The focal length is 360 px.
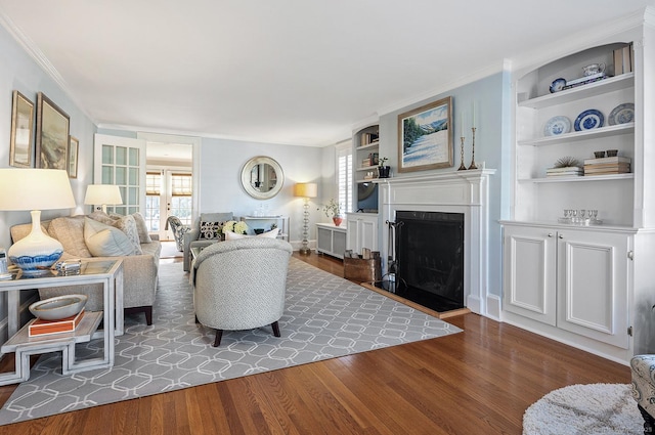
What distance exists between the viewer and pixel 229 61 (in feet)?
11.1

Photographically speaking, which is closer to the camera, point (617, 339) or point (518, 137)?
point (617, 339)

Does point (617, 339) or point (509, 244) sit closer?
point (617, 339)

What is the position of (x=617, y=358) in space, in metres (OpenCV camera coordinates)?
(2.07, 1.01, 2.60)

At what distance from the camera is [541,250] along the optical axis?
121 inches

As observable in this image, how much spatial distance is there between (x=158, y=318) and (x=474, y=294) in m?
3.12

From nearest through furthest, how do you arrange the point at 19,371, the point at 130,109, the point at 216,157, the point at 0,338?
the point at 19,371 → the point at 0,338 → the point at 130,109 → the point at 216,157

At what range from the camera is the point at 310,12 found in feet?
8.20

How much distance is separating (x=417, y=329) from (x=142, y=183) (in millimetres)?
5237

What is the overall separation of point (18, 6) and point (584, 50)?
4.26m

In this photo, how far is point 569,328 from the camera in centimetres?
289

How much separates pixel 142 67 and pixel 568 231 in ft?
13.4

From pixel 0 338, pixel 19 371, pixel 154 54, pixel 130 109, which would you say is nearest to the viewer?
pixel 19 371

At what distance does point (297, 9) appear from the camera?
246cm

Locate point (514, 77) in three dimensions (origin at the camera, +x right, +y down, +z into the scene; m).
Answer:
(1.75, -1.31, 3.40)

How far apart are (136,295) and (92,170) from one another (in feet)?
11.6

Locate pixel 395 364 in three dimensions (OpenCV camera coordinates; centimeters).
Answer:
(47, 102, 252)

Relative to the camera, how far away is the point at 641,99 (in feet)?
8.43

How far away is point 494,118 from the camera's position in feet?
11.5

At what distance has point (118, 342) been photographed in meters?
2.85

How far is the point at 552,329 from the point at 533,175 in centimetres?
141

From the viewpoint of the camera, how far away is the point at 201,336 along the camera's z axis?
3.01 m
